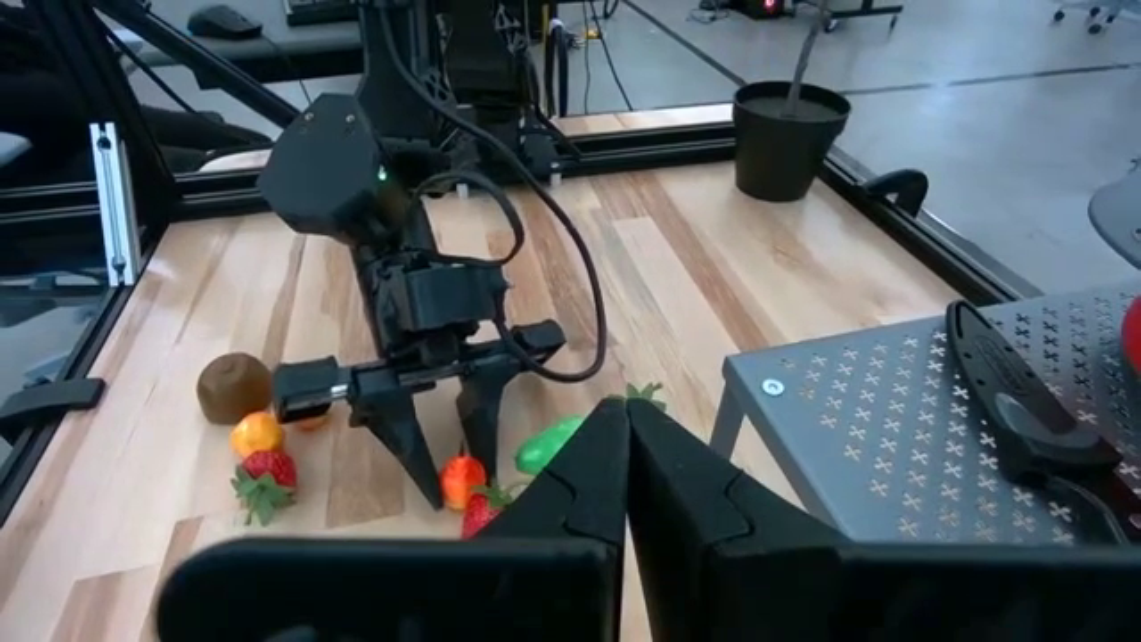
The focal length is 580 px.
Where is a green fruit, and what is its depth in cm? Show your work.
Pixel: (532, 453)
Edge pixels: (518, 470), (573, 416)
Size in the image = √((573 − 518)² + (470 − 416)²) = 77 px
Actual size ≈ 4.9 cm
Distance = focal length × actual size ÷ size in the image = 580 × 4.9 ÷ 77 = 36.9 cm
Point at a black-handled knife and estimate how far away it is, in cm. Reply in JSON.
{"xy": [1059, 457], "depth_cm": 20.1}
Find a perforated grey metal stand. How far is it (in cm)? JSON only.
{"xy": [853, 400], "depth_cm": 23.9}
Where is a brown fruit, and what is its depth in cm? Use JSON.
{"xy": [236, 393], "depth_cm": 39.4}
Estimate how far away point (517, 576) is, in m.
0.04
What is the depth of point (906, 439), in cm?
22.4
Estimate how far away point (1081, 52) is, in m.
3.90
